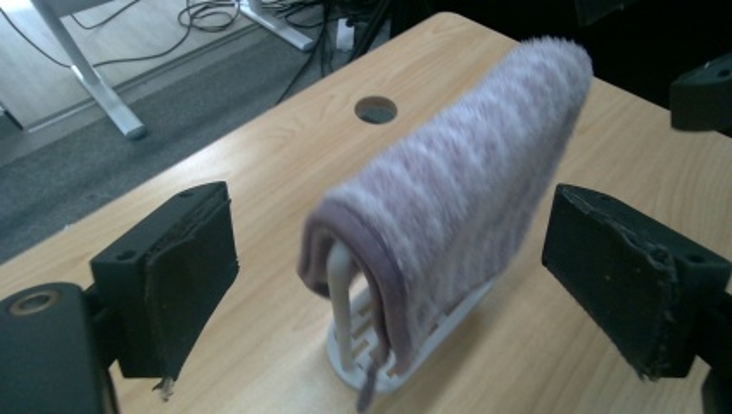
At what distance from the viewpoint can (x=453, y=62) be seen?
0.485m

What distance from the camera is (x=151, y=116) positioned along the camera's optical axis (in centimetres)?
130.5

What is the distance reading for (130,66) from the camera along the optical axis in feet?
4.816

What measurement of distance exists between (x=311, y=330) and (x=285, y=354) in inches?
0.97

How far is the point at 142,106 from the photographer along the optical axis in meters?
1.335

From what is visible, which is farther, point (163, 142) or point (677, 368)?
point (163, 142)

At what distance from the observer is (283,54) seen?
1554 mm

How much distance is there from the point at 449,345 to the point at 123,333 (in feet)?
0.820

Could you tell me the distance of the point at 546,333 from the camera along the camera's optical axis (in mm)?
285

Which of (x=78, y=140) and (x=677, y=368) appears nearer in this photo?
(x=677, y=368)

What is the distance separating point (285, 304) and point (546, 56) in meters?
0.239

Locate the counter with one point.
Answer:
(261, 156)

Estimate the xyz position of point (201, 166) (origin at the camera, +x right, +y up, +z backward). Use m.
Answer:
(-0.164, 0.041, -0.373)

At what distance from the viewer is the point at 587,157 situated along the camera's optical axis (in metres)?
0.394

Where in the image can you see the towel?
(458, 181)

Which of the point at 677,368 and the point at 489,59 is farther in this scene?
the point at 489,59

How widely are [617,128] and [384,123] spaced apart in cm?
26.6

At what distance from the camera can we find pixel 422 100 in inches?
17.29

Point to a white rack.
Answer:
(342, 306)

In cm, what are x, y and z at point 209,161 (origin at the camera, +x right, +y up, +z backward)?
(-15.8, 4.6, -37.7)
